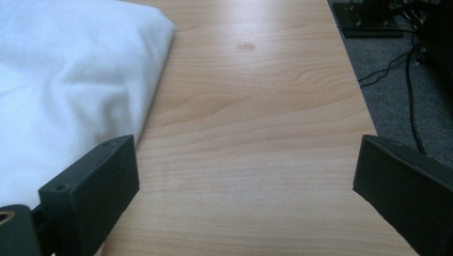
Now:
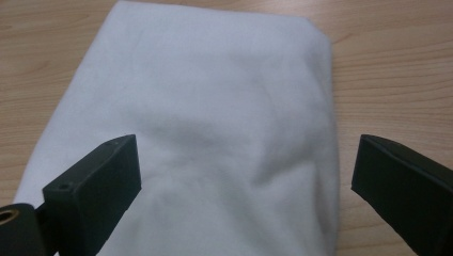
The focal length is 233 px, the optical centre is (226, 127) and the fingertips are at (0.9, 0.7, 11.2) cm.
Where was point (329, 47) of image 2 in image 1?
[172, 30]
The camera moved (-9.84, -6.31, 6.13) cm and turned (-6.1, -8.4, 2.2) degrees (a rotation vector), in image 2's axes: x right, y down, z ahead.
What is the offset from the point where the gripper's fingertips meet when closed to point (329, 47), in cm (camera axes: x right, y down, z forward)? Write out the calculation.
Match in image 1: (172, 30)
Lens distortion: small
Corrected for the turn = (172, 30) rotated by (6.1, 8.4, -2.2) degrees = (201, 4)
Shift in x = 201 - 329 = -128 px
Pixels from centre = 201 - 226 = -25 px
Depth = (focal length · move right - pixels from centre · move ahead) / shift = (233 · (-9.84) - (-25) · 6.13) / (-128) = (-2292.72 - (-153.25)) / (-128) = -2139.47 / (-128) = 16.7 cm
Right of the camera = (x - centre x) · depth / focal length = (329 - 226) · 16.7 / 233 = 7.4 cm
Down from the camera = (y - centre y) · depth / focal length = (47 - 127) · 16.7 / 233 = -5.7 cm
Offset = (right, down, depth) - fingertips = (7.4, -5.7, 16.7) - (0.9, 0.7, 11.2) = (6.5, -6.4, 5.5) cm
Is that point where the fingertips would close? no
